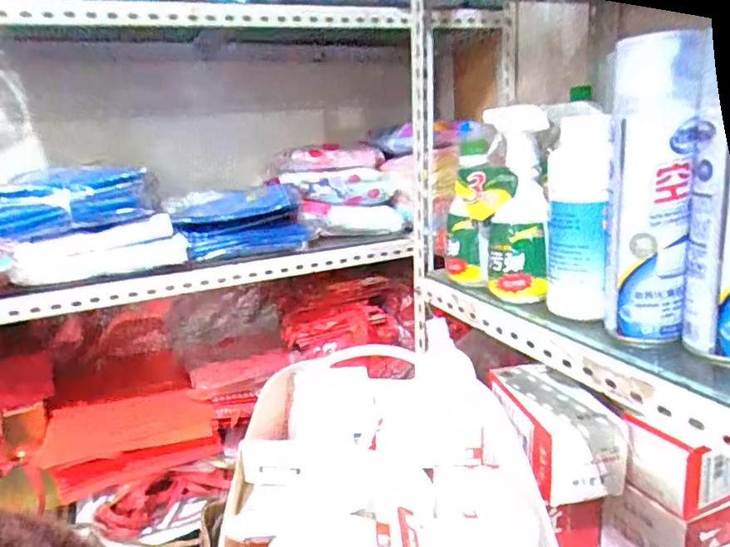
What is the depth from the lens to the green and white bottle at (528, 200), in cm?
60.6
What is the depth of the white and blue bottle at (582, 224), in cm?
52.9
